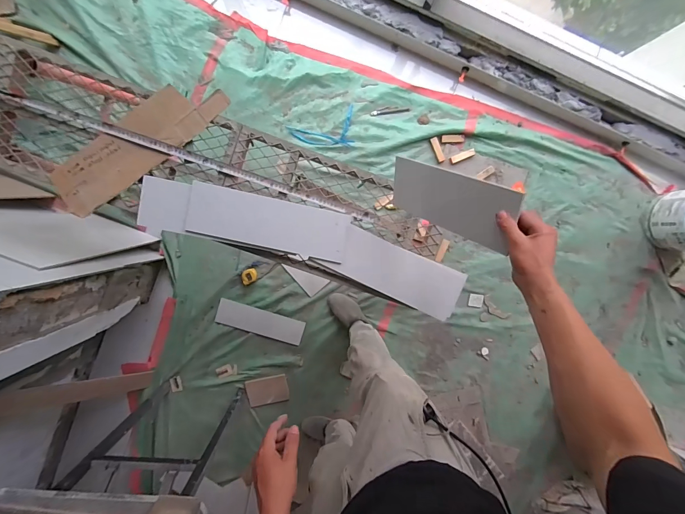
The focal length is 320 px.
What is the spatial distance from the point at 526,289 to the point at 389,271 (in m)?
0.380

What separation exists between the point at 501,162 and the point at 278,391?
148.7cm

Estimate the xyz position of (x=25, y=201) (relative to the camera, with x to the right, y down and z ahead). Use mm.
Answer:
(-1356, -237, 1386)

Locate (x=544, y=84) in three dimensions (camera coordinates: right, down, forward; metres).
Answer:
(0.859, -0.732, 1.375)

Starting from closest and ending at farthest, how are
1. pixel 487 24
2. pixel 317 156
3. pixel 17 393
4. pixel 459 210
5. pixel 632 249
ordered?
pixel 317 156 → pixel 459 210 → pixel 17 393 → pixel 487 24 → pixel 632 249

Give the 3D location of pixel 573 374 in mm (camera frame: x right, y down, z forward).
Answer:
(317, 161, 444)

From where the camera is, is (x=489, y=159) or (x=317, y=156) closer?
(x=317, y=156)

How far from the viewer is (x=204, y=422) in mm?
1535

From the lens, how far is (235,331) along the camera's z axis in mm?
1483

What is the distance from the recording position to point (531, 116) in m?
1.446

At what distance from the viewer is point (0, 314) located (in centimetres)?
73.6

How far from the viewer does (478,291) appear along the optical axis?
5.034ft

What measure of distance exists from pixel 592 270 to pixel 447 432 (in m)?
1.384

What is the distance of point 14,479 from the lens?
48.70 inches

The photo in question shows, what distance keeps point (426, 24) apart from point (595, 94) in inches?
30.73

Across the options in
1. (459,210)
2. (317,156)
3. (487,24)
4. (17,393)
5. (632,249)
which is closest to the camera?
(317,156)

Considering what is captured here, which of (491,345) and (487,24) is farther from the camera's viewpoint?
(491,345)

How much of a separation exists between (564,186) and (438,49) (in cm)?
83.8

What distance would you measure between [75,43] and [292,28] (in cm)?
91.7

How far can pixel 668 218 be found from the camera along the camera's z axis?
1.436m

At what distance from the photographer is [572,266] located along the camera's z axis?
5.084 ft

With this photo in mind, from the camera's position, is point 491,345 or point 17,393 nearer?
point 17,393

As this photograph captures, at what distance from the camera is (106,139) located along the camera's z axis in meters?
0.806
